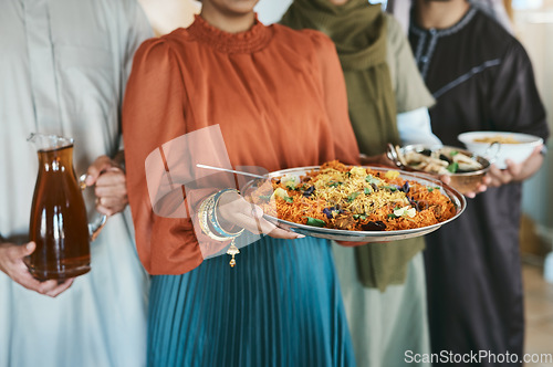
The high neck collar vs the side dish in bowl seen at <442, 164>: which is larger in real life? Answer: The side dish in bowl
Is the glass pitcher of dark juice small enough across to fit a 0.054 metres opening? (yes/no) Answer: No
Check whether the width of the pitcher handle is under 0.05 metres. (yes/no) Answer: Yes
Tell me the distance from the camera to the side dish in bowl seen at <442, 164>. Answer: 1.5 metres
